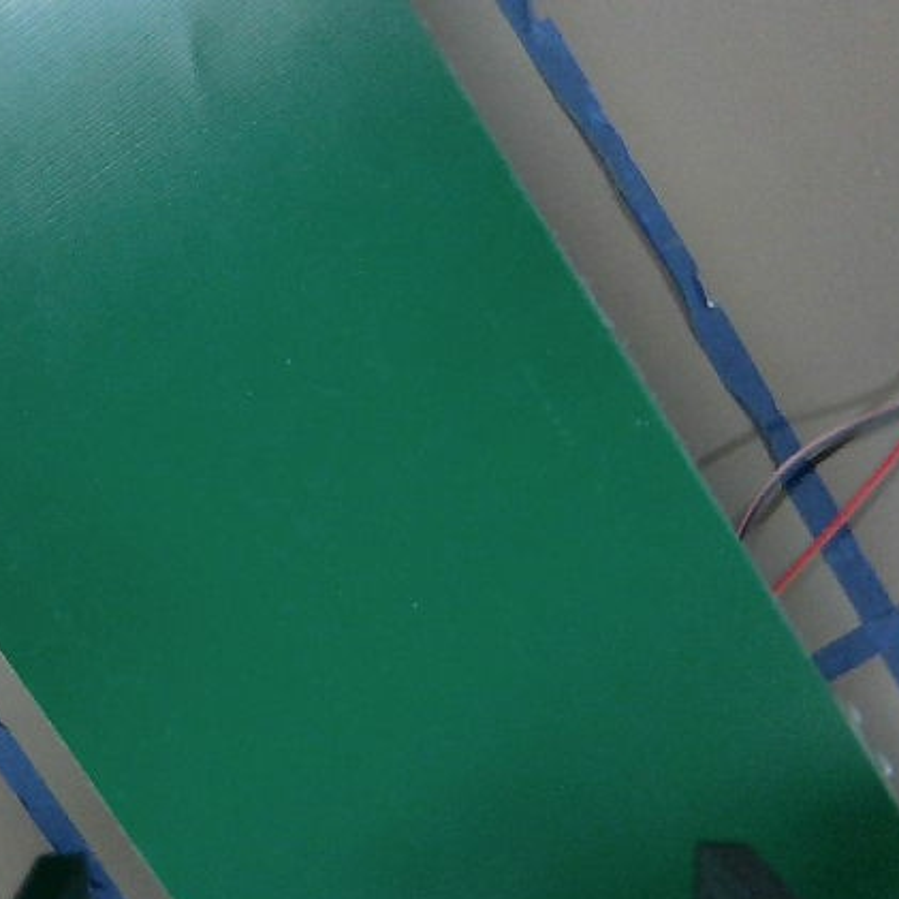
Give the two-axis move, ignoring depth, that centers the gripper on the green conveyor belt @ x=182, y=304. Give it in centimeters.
4 centimetres left, then 10 centimetres up.

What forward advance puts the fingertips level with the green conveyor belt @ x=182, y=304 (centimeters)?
6 centimetres.

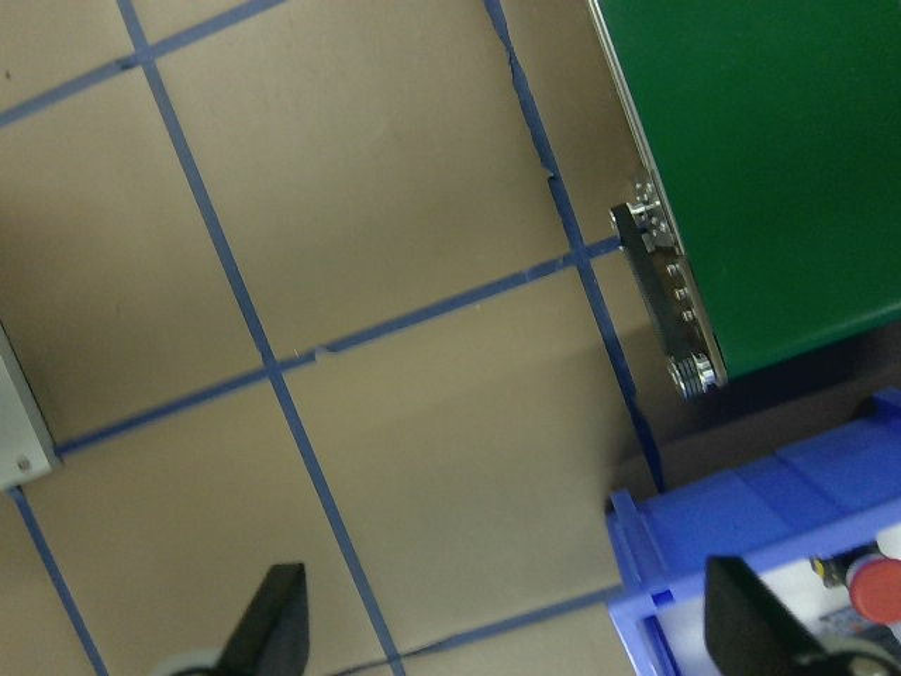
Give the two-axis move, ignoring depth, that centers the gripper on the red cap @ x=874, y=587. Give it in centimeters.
24 centimetres right, then 11 centimetres down.

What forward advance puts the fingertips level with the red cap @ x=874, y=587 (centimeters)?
21 centimetres.

